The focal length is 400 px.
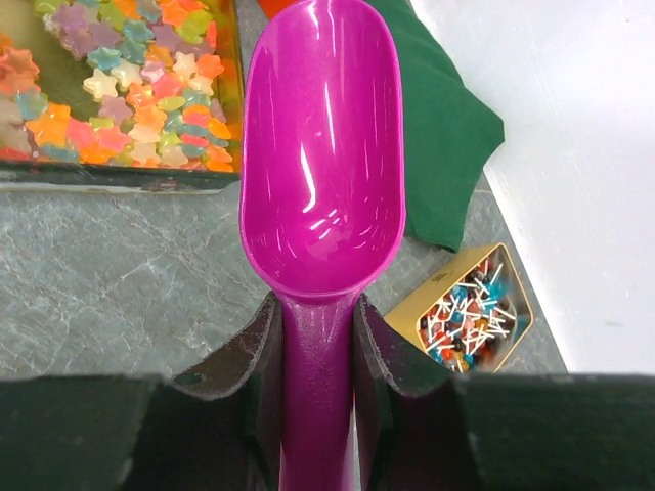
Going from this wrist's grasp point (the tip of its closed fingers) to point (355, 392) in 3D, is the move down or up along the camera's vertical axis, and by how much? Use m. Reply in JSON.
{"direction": "down", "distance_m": 0.021}

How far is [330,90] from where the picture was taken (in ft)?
0.477

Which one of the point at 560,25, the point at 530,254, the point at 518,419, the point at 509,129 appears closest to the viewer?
the point at 518,419

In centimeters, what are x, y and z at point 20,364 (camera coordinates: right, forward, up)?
(-19.2, 24.9, -7.4)

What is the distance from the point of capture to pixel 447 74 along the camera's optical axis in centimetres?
50.8

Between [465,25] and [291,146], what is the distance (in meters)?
0.483

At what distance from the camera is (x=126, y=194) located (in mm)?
298

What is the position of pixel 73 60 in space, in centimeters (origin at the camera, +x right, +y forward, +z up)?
(-18.0, 28.2, 13.2)

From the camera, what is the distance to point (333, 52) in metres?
0.148

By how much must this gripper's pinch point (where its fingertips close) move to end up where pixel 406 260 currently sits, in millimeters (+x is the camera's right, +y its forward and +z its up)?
(94, 308, 5)

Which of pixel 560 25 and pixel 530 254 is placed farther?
pixel 530 254

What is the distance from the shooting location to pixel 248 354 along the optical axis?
89 millimetres

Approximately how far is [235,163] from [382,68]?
8.13 inches

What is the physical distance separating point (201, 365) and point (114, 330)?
0.235m

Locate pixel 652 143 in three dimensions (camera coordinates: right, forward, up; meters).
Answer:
(0.357, 0.433, 0.113)

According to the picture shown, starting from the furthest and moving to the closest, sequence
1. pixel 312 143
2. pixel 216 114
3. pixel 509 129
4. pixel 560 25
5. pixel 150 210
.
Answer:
pixel 509 129 > pixel 560 25 > pixel 216 114 > pixel 150 210 > pixel 312 143

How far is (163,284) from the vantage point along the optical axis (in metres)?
0.304

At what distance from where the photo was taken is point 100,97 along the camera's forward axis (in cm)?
28.7

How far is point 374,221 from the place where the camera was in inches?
5.19

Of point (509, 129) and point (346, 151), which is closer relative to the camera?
point (346, 151)

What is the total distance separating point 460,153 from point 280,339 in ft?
1.513

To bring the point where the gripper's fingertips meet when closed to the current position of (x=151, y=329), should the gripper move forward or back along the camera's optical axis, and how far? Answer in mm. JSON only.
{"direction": "forward", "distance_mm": 146}

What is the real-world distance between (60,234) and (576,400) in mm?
313

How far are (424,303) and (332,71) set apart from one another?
1.012ft

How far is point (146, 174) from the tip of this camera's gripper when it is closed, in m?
0.184

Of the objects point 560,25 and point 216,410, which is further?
point 560,25

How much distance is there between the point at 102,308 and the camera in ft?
0.915
